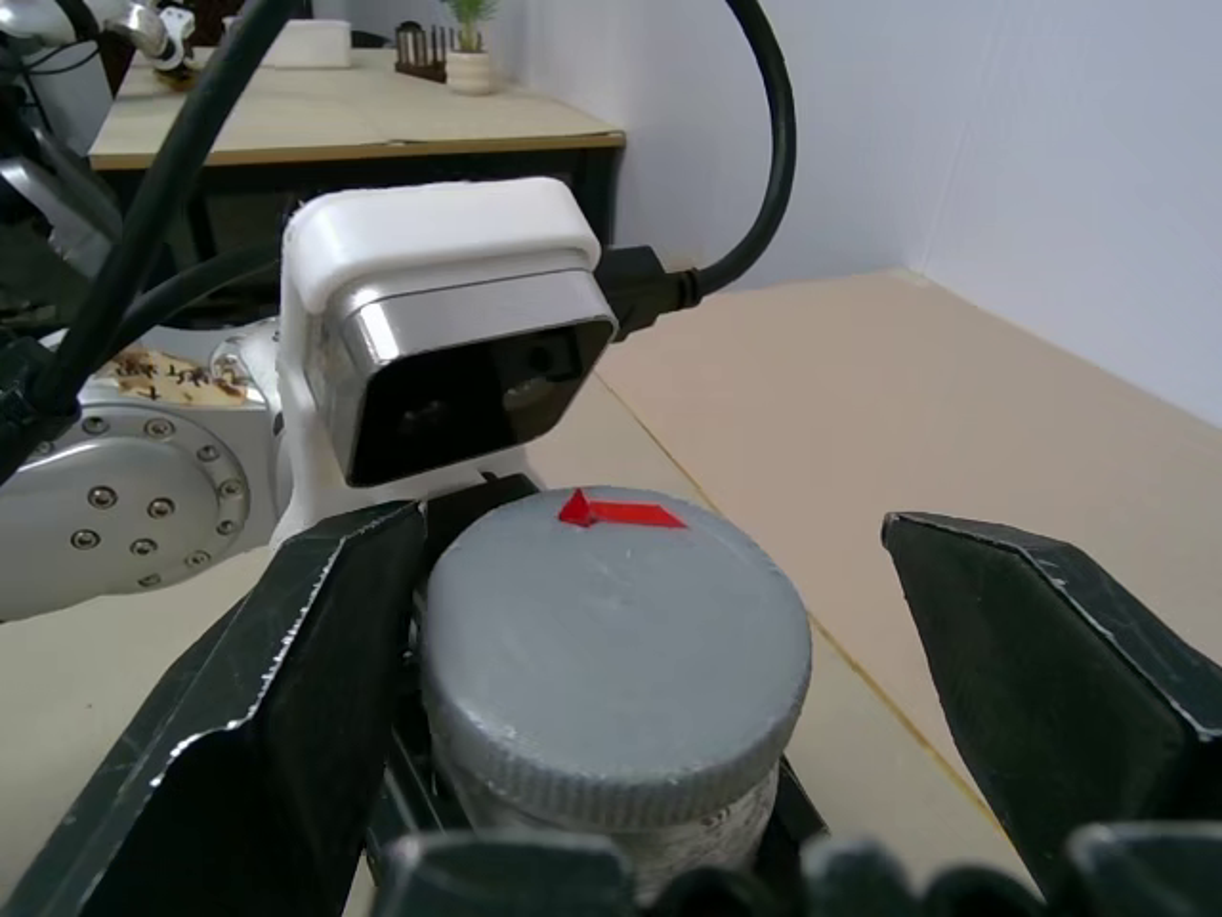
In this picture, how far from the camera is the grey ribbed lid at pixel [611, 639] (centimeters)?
8.0
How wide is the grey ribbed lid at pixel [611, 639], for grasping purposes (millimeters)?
44
